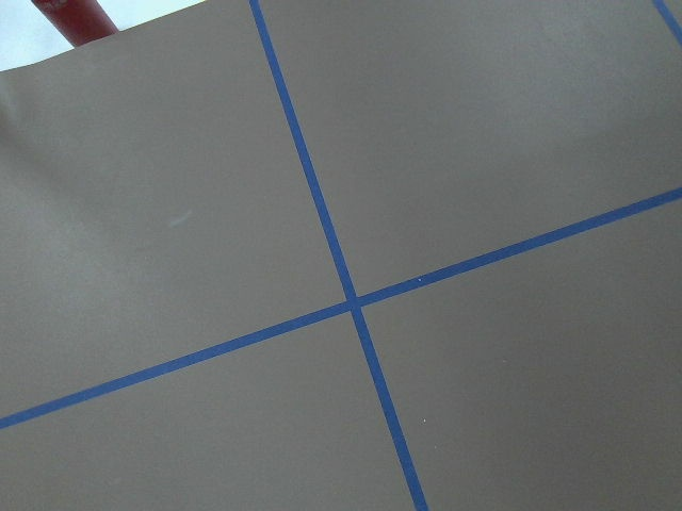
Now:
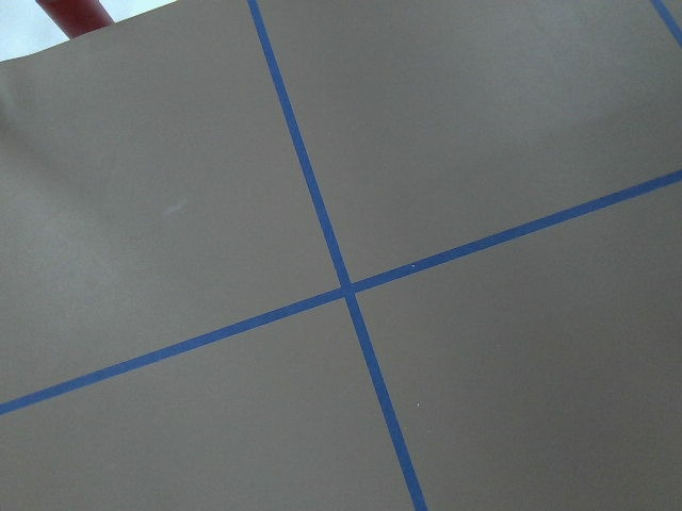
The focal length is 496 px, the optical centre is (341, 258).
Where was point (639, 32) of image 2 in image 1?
[648, 44]
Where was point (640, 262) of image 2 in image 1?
[648, 277]
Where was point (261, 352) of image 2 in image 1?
[267, 366]
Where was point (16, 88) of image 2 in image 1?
[20, 97]
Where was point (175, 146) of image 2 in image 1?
[180, 157]
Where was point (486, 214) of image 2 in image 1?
[493, 228]
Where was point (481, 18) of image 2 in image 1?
[488, 29]
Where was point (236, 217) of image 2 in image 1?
[241, 229]
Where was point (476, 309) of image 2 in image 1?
[483, 324]
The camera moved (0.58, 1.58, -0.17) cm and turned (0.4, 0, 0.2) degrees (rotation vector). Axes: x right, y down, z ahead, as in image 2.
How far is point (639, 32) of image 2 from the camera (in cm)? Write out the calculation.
Same point in image 1: (648, 44)
Lens distortion: small
With the camera's turn undone = (648, 44) rotated by (-0.4, 0, -0.2) degrees = (646, 47)
Shift in y = 47 - 32 = 15 px
Pixels from centre = 47 - 258 = -211 px
Depth = (focal length * move down - pixels from centre * move ahead) / shift = (496 * 1.58 - (-211) * (-0.17)) / 15 = (783.68 - 35.87) / 15 = 747.81 / 15 = 49.9 cm
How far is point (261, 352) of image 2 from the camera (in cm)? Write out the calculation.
Same point in image 1: (267, 366)
Lens distortion: small
With the camera's turn undone = (267, 366) rotated by (-0.4, 0, -0.2) degrees = (267, 370)
Shift in y = 370 - 352 = 18 px
Pixels from centre = 370 - 258 = 112 px
Depth = (focal length * move down - pixels from centre * move ahead) / shift = (496 * 1.58 - 112 * (-0.17)) / 18 = (783.68 - (-19.04)) / 18 = 802.72 / 18 = 44.6 cm
